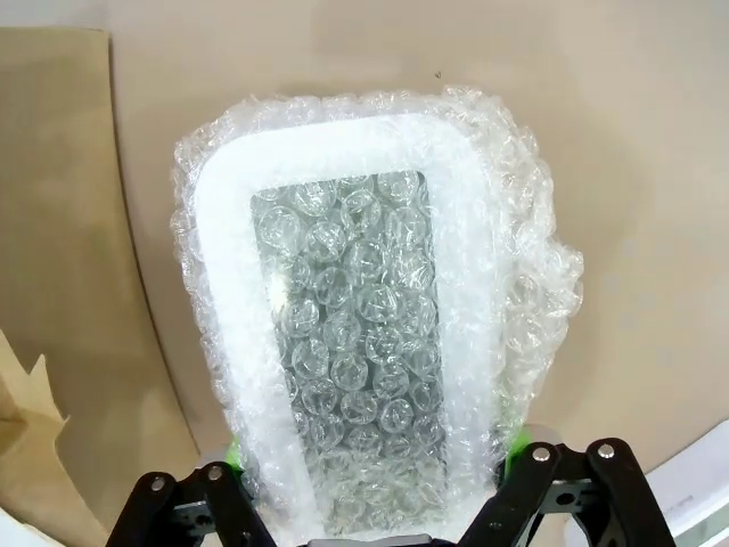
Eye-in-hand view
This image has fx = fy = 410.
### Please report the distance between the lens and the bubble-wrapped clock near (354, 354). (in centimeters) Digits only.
10

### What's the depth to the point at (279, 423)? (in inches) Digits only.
4

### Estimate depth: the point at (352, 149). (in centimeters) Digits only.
9

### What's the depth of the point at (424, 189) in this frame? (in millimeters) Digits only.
88

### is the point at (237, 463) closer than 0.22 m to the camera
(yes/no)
yes

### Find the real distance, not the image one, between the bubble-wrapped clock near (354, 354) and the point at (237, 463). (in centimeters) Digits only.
5

